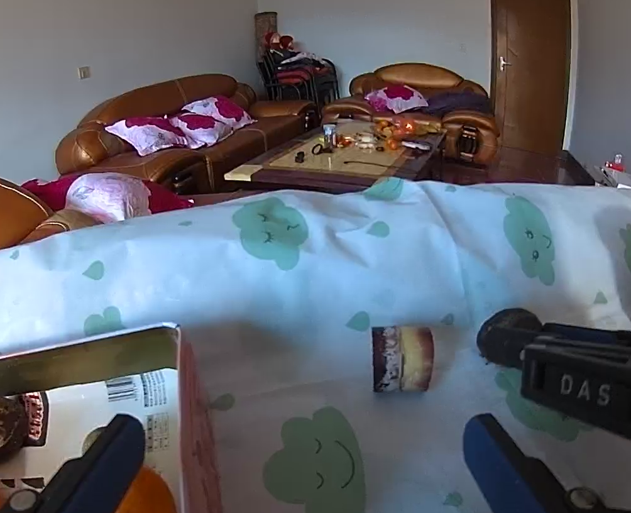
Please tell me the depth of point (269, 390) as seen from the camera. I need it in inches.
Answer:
Its depth is about 7.6 in.
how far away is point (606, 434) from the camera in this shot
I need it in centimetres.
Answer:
Approximately 14.4 cm.
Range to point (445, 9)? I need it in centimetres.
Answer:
Somewhere near 333.2 cm.
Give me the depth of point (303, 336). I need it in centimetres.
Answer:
Estimated at 21.5 cm.
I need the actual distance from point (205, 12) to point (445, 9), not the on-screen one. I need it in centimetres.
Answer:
About 244.0 cm, straight-line.
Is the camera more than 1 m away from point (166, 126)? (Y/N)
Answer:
Y
